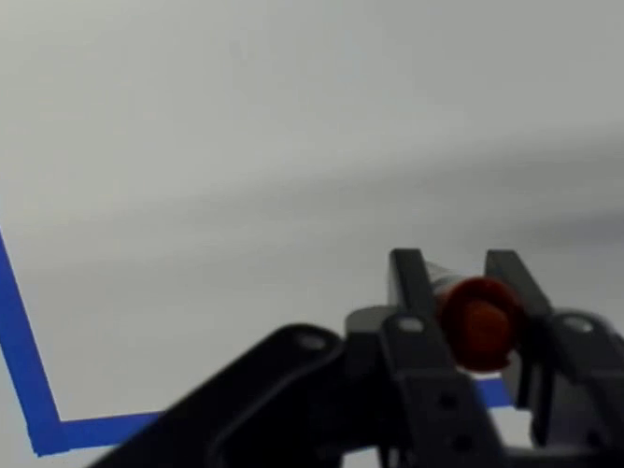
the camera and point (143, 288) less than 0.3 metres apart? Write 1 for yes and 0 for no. 0
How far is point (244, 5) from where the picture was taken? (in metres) Looks like 0.365 metres.
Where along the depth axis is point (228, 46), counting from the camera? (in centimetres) About 37.4 centimetres.
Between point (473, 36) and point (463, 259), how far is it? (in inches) 5.2 inches or so.
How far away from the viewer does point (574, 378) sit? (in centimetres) 10.5 centimetres from the camera.
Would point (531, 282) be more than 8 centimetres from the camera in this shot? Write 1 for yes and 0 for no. 1
